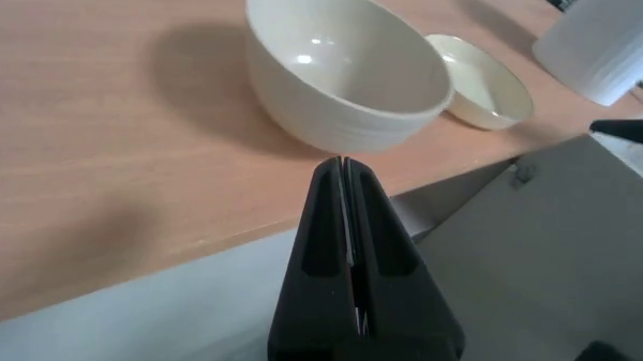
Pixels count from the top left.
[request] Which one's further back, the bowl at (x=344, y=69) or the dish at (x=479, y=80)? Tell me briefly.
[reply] The dish is more distant.
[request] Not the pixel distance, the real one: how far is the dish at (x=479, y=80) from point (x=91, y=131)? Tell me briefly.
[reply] That's roughly 16.1 in.
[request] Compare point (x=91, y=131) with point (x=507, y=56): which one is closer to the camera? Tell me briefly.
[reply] Looks like point (x=91, y=131).
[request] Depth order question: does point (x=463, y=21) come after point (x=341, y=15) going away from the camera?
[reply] yes
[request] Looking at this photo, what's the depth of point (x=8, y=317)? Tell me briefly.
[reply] It's roughly 5.6 in from the lens.
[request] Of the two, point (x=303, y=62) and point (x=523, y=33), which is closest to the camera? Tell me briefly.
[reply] It looks like point (x=303, y=62) is nearer.
